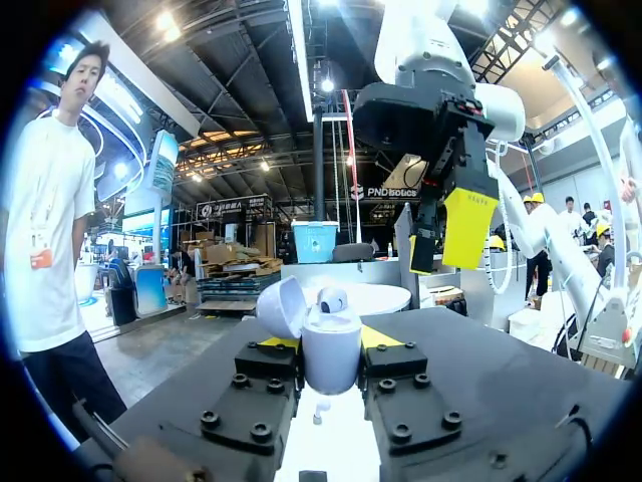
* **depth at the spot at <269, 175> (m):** 6.3
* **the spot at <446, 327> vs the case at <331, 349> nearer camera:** case at <331, 349>
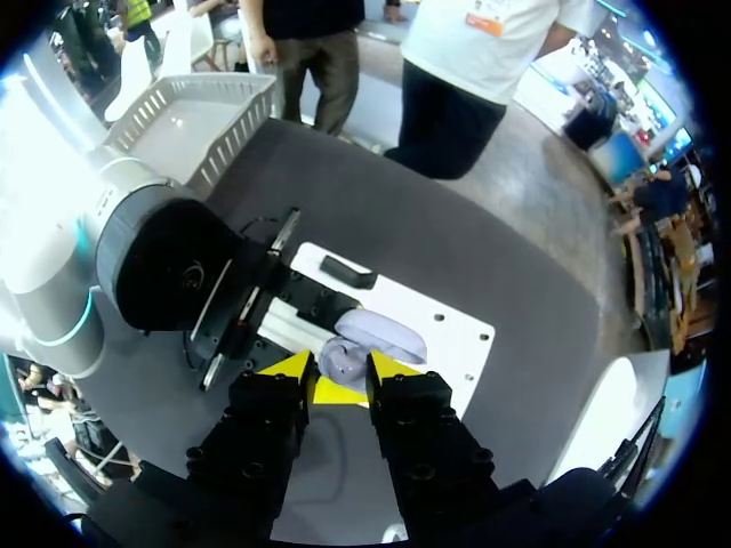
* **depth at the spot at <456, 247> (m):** 0.3
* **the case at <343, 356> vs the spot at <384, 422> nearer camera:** spot at <384, 422>
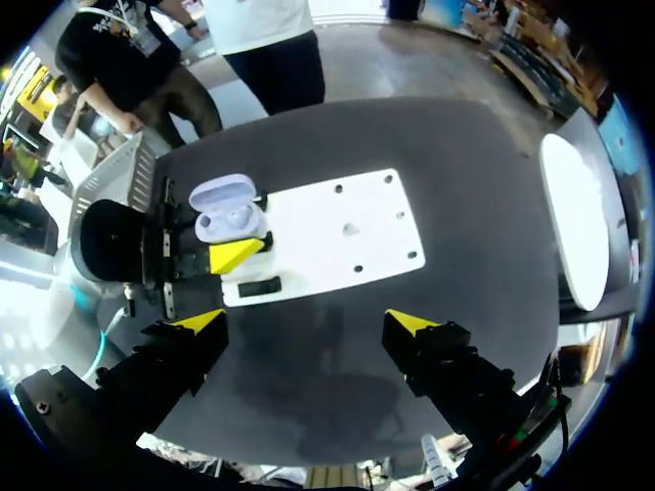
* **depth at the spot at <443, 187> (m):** 0.3
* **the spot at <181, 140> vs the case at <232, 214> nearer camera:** case at <232, 214>
